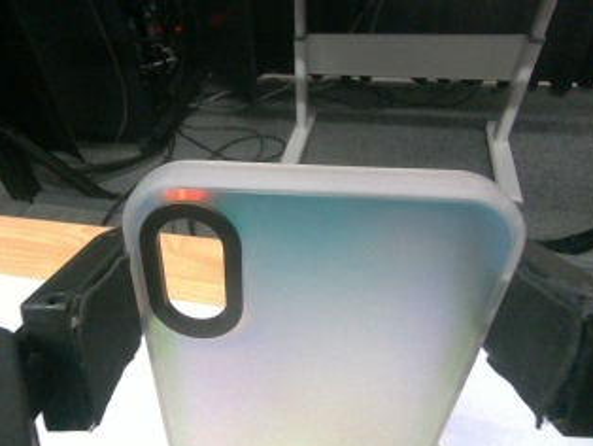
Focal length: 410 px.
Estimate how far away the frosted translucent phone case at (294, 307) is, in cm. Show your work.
True span ≈ 6.9 cm
Endpoints: (138, 307), (497, 307)
Span in the image = 497 - 138 = 359 px
Distance = focal length * true span / span in the image = 410 * 6.9 / 359 = 7.9 cm
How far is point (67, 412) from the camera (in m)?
0.072
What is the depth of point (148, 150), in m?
1.683
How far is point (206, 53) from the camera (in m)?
1.882
